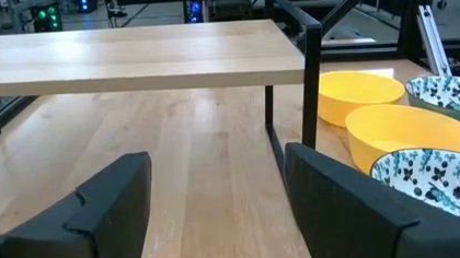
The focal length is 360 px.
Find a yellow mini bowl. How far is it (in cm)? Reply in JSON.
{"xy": [389, 128], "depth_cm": 42.6}
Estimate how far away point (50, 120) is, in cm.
58.1
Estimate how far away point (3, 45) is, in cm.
41.6
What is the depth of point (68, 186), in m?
0.410
